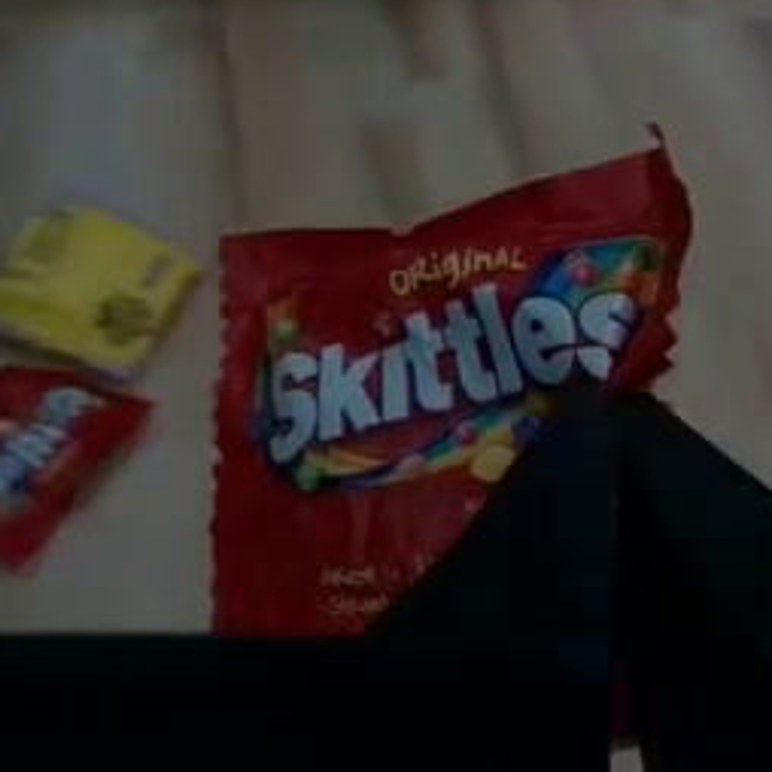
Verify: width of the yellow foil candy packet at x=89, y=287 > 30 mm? yes
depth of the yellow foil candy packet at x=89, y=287 415 mm
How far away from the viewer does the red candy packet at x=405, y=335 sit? 122 mm
